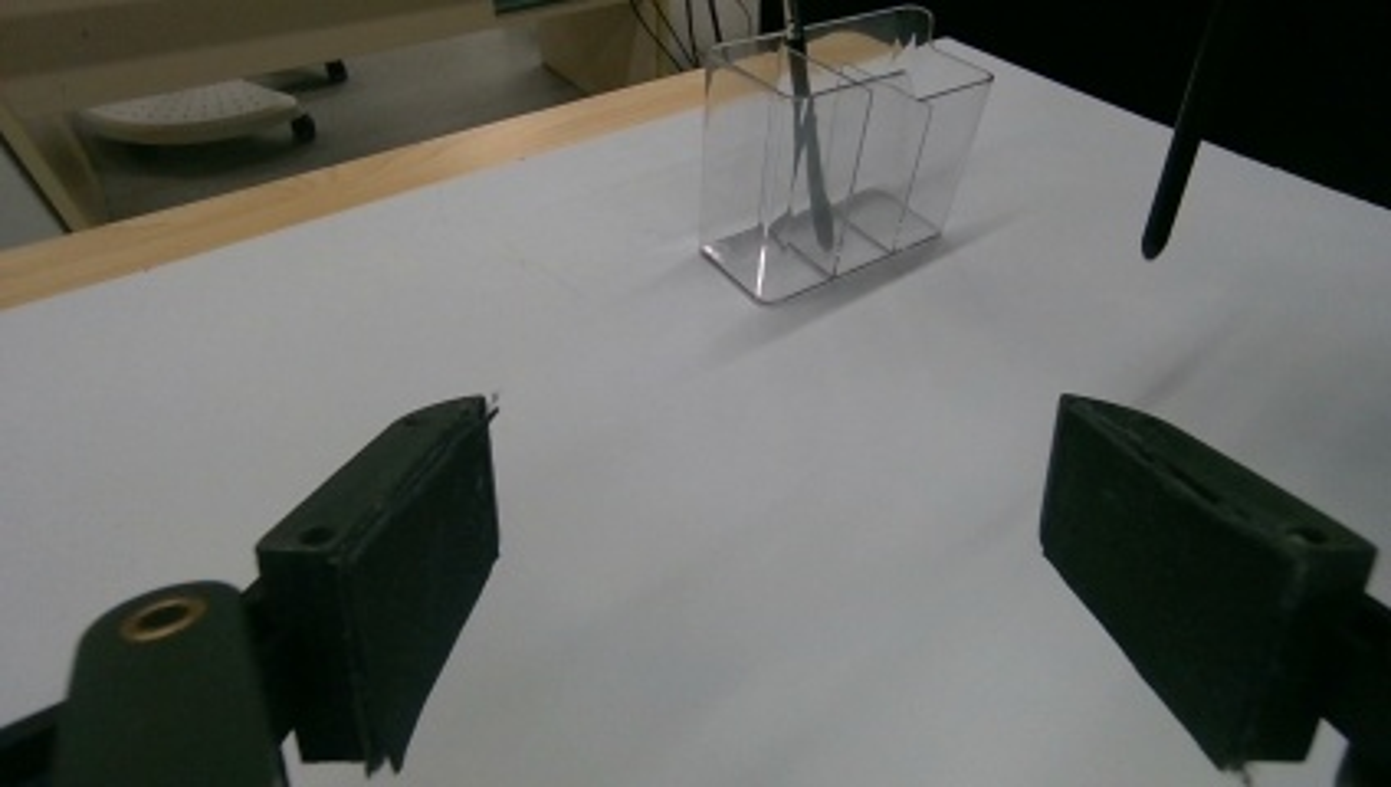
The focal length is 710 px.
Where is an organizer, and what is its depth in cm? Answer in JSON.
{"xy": [841, 119], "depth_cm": 28.2}
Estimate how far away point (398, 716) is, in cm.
7.0
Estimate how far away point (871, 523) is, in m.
0.251
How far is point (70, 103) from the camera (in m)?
1.079
